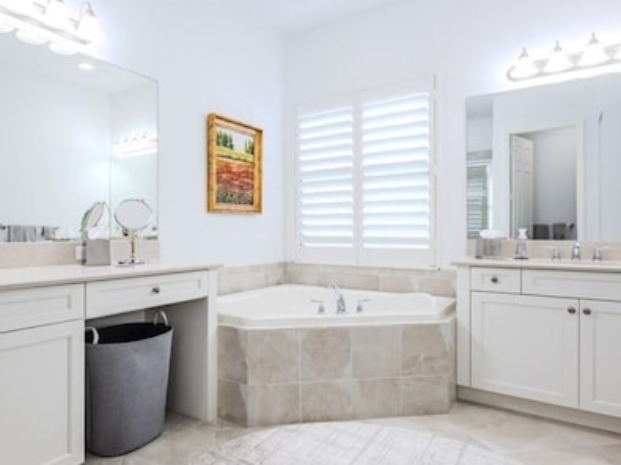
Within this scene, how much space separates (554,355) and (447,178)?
1.29 meters

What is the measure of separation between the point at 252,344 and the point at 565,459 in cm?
149

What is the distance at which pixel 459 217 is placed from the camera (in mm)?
3245

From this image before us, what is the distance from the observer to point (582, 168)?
295cm

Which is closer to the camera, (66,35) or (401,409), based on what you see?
(66,35)

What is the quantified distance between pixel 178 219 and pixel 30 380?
1.47m

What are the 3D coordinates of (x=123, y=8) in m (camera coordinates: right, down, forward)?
(-1.06, -1.26, 2.45)

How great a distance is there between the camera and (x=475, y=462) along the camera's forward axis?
2.06 m

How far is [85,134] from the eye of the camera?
2242 millimetres

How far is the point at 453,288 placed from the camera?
10.6 ft

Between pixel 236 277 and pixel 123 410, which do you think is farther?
pixel 236 277

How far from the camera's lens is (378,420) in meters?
2.46

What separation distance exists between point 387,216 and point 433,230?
0.34 metres

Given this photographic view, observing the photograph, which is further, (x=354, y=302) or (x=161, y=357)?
(x=354, y=302)

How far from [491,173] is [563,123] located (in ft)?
1.58

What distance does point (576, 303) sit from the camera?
2486mm

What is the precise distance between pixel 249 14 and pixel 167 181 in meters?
1.60

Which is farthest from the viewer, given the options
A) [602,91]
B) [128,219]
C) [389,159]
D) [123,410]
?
[389,159]

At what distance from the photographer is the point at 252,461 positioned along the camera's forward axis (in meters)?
1.95

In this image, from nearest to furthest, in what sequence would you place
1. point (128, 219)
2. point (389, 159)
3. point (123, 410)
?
point (123, 410), point (128, 219), point (389, 159)

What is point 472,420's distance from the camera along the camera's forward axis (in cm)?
255

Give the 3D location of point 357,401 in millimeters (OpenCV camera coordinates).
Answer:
(236, 900, 2462)

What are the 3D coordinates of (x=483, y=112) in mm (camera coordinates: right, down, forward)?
(1118, -795, 3189)
